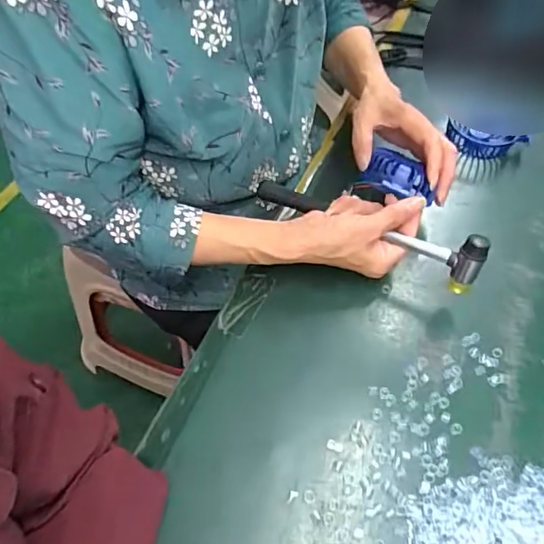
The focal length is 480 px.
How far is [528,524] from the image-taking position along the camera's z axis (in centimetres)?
37.8

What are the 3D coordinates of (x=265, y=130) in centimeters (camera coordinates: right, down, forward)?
(-0.7, -15.8, 53.0)

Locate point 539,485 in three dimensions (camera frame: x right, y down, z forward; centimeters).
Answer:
(22.0, 17.5, 39.8)

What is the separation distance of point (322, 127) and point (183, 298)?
13.44 inches

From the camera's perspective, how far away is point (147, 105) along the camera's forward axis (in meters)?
0.414

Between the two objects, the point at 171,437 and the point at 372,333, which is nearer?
the point at 171,437

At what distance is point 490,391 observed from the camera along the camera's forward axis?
0.448m

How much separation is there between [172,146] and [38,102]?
124mm

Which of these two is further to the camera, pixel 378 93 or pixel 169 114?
pixel 378 93

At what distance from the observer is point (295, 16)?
50.9 cm

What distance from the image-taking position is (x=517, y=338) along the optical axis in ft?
1.574

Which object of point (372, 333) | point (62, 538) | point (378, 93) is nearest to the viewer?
point (62, 538)

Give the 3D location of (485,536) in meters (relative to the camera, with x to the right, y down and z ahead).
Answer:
(0.164, 0.202, 0.373)

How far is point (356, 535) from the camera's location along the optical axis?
383mm

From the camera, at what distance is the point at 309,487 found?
40.2 cm

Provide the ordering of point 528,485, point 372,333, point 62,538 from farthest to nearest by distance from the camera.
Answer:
point 372,333 → point 528,485 → point 62,538

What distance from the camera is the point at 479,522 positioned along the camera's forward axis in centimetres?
37.8

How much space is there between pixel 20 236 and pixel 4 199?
0.144 m

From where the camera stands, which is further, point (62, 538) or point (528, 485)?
point (528, 485)

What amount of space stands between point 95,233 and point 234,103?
190mm

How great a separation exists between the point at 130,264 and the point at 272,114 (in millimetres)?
226

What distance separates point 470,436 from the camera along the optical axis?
1.392 feet

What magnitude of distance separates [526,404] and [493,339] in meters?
0.066
